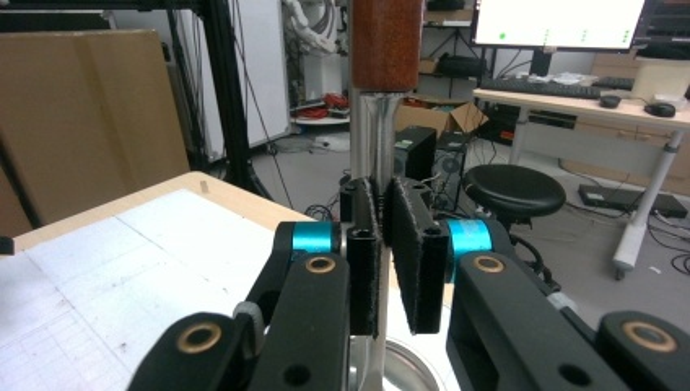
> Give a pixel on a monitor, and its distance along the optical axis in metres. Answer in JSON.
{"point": [558, 23], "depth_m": 1.41}
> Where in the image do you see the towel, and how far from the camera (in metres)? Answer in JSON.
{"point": null, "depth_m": null}
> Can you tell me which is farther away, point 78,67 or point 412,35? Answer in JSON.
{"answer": "point 78,67"}
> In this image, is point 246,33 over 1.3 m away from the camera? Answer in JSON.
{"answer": true}
